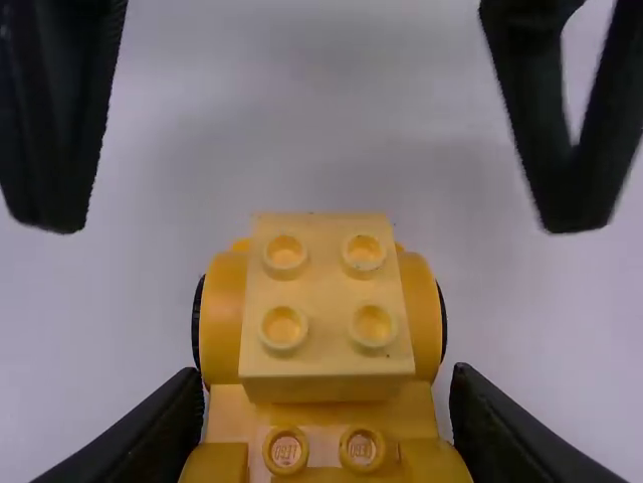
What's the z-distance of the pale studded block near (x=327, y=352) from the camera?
7 centimeters.
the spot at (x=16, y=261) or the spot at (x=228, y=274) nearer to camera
The spot at (x=228, y=274).
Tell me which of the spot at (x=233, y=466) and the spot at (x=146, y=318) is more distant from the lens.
The spot at (x=146, y=318).
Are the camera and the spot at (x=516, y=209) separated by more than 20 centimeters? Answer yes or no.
No.
